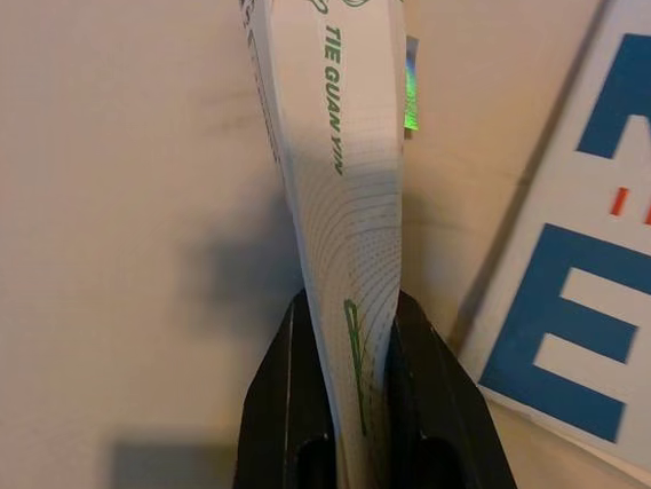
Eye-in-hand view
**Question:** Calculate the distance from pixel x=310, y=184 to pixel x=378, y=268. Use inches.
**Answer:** My estimate is 0.8in.

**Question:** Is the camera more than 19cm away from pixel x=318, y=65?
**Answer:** no

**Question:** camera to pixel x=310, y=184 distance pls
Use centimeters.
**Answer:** 8.1cm from the camera.

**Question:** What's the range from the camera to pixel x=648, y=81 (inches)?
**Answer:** Somewhere near 4.1in.

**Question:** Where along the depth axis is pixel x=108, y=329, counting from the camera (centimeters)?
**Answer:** Pixel x=108, y=329 sits about 10.8cm away.

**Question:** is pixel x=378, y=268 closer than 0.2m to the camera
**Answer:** yes

